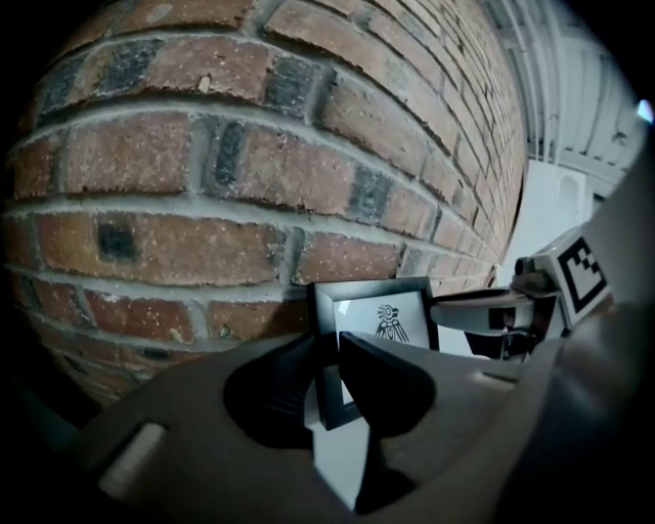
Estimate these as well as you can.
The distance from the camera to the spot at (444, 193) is 165 mm.
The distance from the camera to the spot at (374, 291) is 128 mm.
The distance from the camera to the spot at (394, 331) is 128 mm.
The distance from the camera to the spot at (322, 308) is 110 mm.
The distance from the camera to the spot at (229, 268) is 93 mm.
